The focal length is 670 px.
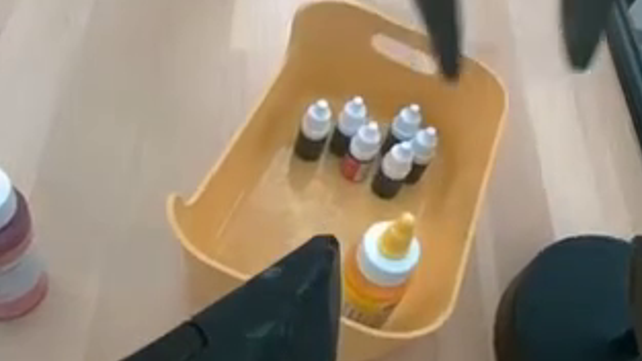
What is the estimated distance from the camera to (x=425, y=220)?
17.05 inches

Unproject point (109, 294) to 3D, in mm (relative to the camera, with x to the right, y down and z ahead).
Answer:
(-110, 60, 371)

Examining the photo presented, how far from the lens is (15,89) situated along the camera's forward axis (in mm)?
431

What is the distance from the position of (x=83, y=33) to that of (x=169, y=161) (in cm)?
11.7

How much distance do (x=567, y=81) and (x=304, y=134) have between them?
0.853 feet

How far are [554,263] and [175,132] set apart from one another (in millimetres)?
256

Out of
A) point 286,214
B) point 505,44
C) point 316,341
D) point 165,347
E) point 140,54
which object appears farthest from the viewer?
point 505,44

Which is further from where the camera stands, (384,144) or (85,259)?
(384,144)

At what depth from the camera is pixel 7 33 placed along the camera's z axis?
45.3cm

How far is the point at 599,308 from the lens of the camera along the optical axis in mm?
395

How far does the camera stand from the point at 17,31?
456mm

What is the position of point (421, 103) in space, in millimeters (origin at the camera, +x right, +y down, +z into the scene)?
(70, -53, 446)

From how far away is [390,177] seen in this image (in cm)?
42.3

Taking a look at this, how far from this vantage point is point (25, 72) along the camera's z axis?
1.443 ft

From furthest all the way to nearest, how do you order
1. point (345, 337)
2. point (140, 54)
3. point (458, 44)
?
1. point (140, 54)
2. point (345, 337)
3. point (458, 44)

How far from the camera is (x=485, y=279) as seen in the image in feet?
1.386

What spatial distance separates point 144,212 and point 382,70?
174 millimetres

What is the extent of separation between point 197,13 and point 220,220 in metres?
0.185

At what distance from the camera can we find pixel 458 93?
0.431 metres

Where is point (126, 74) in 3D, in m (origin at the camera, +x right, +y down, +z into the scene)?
(-0.126, -0.070, 0.455)

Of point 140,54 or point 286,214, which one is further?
point 140,54

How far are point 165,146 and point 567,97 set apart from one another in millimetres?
326

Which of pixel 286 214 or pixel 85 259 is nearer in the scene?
pixel 85 259
